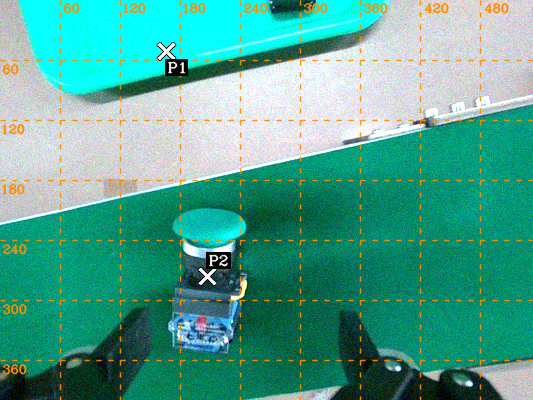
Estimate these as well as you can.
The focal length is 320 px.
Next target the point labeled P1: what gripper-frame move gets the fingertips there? 0.066m to the left, then 0.164m up, then 0.101m forward
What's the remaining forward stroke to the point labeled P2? 0.010m
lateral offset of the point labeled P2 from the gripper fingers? 0.021m to the left
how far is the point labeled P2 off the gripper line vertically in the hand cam 0.019m up
